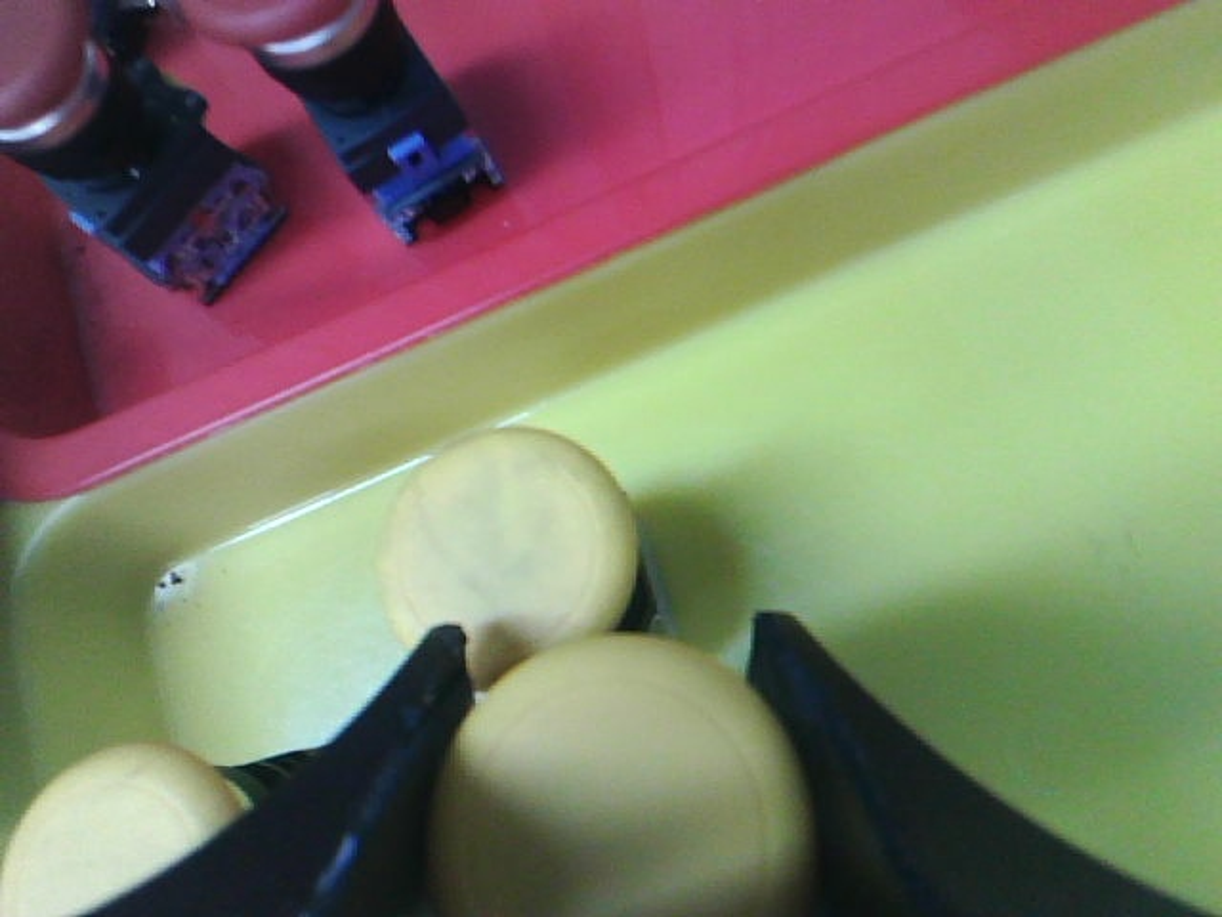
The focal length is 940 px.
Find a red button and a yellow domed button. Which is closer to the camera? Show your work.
Red button: pixel (44, 33), depth ≈ 17.6 cm
Yellow domed button: pixel (621, 778), depth ≈ 8.9 cm
Comparison: 8.9 < 17.6
Closer to the camera: yellow domed button
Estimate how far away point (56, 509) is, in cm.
20.0
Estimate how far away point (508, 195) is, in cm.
23.7
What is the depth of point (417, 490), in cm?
13.8
